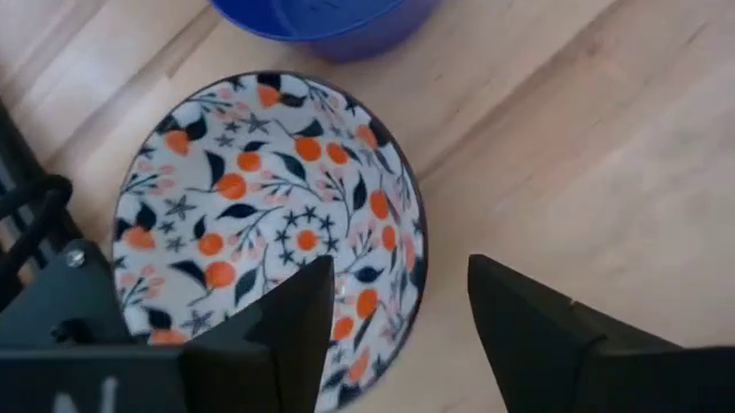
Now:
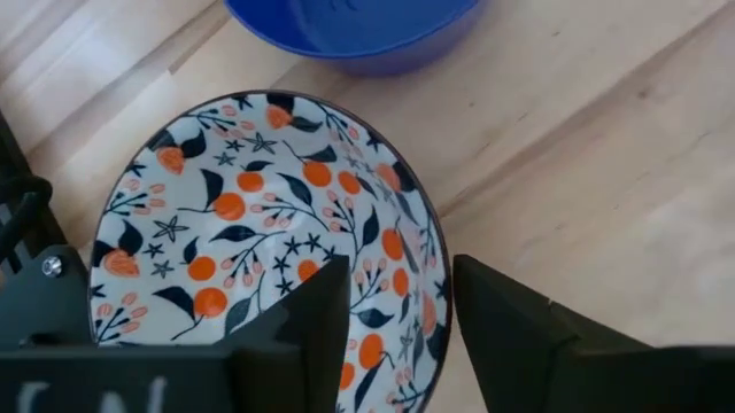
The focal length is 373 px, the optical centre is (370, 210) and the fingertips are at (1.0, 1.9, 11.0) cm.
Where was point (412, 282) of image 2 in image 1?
[398, 234]
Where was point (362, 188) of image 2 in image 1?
[348, 157]
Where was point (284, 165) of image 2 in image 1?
[277, 144]
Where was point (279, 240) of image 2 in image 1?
[279, 214]
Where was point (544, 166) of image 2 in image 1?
[510, 124]
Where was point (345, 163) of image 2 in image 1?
[330, 134]
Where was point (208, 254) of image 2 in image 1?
[215, 230]
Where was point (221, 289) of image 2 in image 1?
[228, 262]
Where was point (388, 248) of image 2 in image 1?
[376, 209]
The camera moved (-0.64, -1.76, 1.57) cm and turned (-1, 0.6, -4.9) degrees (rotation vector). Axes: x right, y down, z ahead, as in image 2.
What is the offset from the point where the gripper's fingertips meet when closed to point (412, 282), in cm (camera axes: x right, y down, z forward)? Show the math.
Match in image 1: (398, 234)
Lens distortion: small
Without the rotation = (398, 234) rotated by (1, -0.6, 4.9) degrees = (392, 230)
Disparity in y = 230 − 282 = -52 px
Pixels from centre = 230 − 210 = 20 px
Depth = (focal length × move down − pixels from centre × move ahead) / disparity = (373 × (-1.76) − 20 × 1.57) / (-52) = (-656.48 − 31.4) / (-52) = -687.88 / (-52) = 13.2 cm
Right of the camera = (x − centre x) × depth / focal length = (412 − 370) × 13.2 / 373 = 1.5 cm
Down from the camera = (y − centre y) × depth / focal length = (282 − 210) × 13.2 / 373 = 2.5 cm
From the fingertips = (right, down, depth) − fingertips = (1.5, 2.5, 13.2) − (1.0, 1.9, 11.0) = (0.5, 0.6, 2.2) cm
Between the fingers? no
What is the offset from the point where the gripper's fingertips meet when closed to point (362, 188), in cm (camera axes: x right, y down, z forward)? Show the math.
Match in image 1: (348, 157)
Lens distortion: small
Without the rotation = (348, 157) rotated by (1, -0.6, 4.9) degrees = (349, 148)
Disparity in y = 148 − 188 = -40 px
Pixels from centre = 148 − 210 = -62 px
Depth = (focal length × move down − pixels from centre × move ahead) / disparity = (373 × (-1.76) − (-62) × 1.57) / (-40) = (-656.48 − (-97.34)) / (-40) = -559.14 / (-40) = 14.0 cm
Right of the camera = (x − centre x) × depth / focal length = (362 − 370) × 14.0 / 373 = -0.3 cm
Down from the camera = (y − centre y) × depth / focal length = (188 − 210) × 14.0 / 373 = -0.8 cm
From the fingertips = (right, down, depth) − fingertips = (-0.3, -0.8, 14.0) − (1.0, 1.9, 11.0) = (-1.3, -2.7, 3.0) cm
Between the fingers? no
